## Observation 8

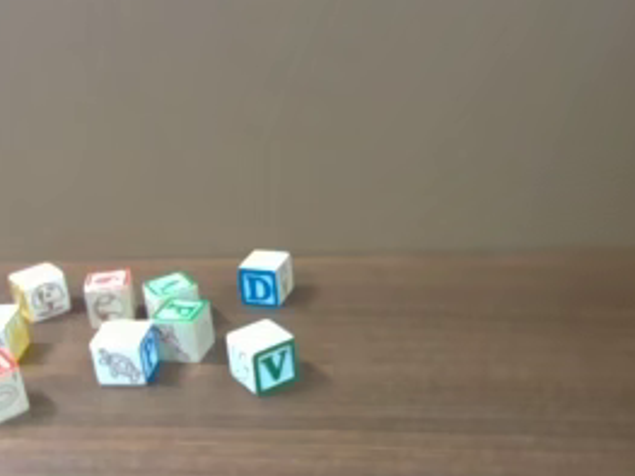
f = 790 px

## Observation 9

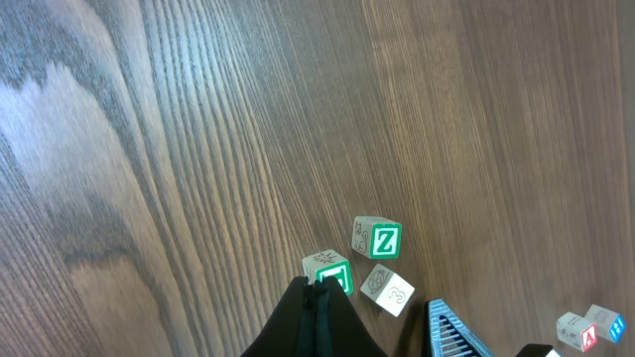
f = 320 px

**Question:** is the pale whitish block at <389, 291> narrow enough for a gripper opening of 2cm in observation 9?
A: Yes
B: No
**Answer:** B: No

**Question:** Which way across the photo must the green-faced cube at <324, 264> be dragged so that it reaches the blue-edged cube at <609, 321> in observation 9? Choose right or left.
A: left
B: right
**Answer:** B: right

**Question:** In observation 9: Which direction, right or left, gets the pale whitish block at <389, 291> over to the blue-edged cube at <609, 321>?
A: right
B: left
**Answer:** A: right

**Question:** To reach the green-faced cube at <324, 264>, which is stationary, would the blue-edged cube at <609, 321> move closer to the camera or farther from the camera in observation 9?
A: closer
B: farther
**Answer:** A: closer

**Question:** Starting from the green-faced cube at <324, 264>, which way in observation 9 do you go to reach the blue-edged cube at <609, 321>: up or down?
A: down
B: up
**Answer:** A: down

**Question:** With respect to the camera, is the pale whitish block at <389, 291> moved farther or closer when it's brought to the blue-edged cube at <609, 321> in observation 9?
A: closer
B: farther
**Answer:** B: farther

